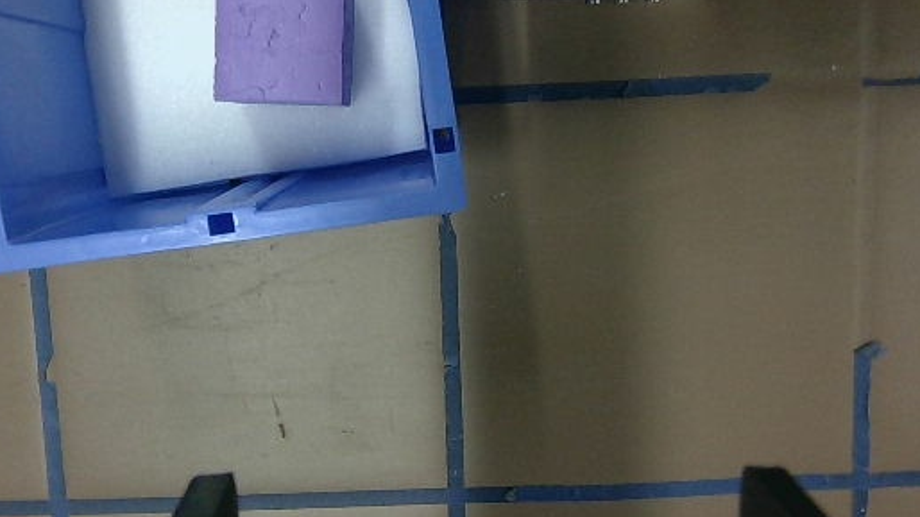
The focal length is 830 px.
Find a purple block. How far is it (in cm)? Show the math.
Pixel: (283, 24)
Endpoints: (217, 36), (351, 39)
Size in pixels = √((351 − 217)² + (39 − 36)²) = 134 px
Actual size ≈ 6.1 cm
Distance from the camera = focal length × actual size / size in pixels = 830 × 6.1 / 134 = 37.8 cm
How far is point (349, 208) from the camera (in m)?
0.334
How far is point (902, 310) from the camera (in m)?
0.477
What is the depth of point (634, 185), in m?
0.473
